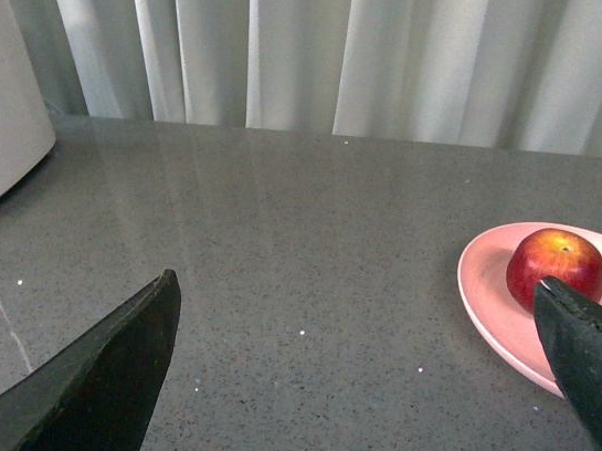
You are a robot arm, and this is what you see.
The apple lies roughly 0.337 m from the fingertips.
